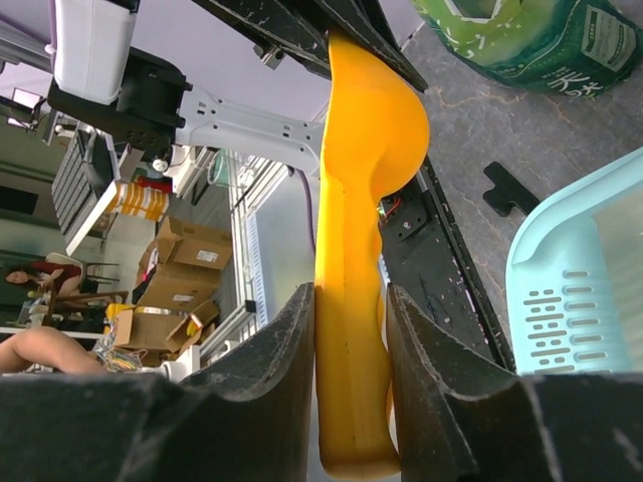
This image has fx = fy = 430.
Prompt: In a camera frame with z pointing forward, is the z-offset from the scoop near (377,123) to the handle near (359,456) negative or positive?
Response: Negative.

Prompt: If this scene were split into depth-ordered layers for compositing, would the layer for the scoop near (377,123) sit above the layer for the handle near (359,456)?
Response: No.

